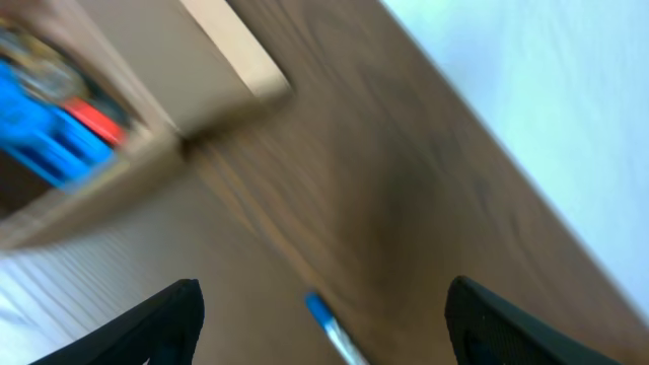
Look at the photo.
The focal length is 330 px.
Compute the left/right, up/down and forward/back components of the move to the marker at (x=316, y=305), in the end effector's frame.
left 6 mm, down 199 mm, forward 196 mm
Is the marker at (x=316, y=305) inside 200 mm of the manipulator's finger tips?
nope
